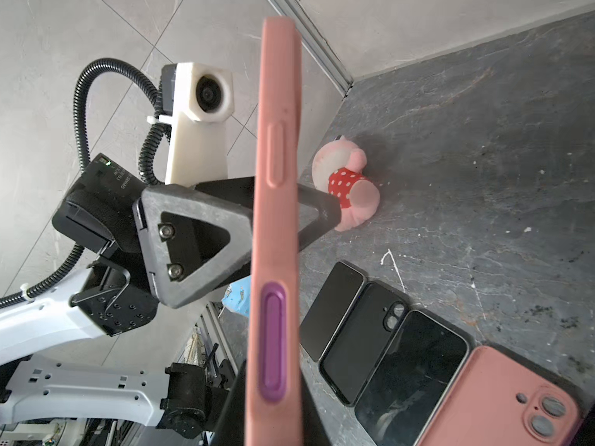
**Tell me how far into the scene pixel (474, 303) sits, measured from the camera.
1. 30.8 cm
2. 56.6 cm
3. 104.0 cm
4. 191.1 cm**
1. 30.8 cm

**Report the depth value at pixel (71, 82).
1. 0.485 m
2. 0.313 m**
1. 0.485 m

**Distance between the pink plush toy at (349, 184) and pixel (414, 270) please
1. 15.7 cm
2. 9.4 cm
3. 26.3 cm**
1. 15.7 cm

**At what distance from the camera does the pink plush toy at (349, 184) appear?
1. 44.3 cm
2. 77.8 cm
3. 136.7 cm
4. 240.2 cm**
1. 44.3 cm

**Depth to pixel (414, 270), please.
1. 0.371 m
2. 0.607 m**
1. 0.371 m

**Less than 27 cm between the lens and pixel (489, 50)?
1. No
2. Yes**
1. No

